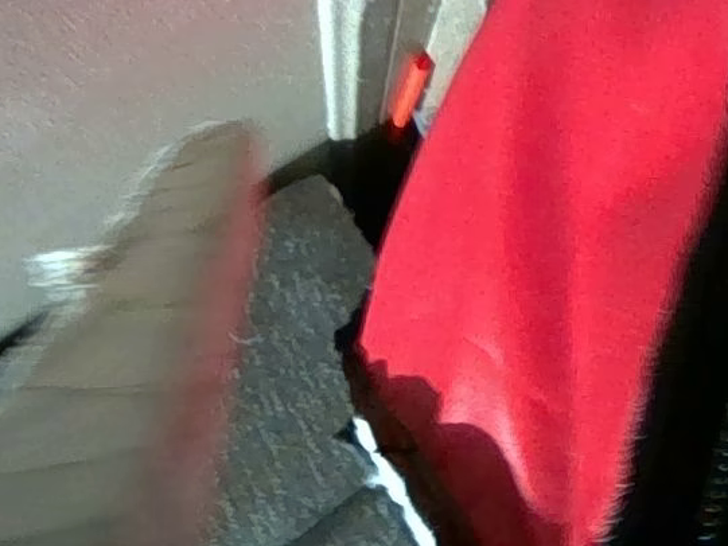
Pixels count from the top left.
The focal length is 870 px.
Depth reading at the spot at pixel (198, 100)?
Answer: 47 centimeters.
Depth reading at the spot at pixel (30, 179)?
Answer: 44 centimeters.
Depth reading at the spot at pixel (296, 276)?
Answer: 74 centimeters.
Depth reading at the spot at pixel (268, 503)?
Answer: 72 centimeters.
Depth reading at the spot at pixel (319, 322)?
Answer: 73 centimeters.
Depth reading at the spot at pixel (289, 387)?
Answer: 73 centimeters.
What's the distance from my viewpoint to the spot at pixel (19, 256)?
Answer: 55 centimeters.
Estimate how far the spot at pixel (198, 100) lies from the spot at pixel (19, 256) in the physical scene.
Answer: 16 centimeters.
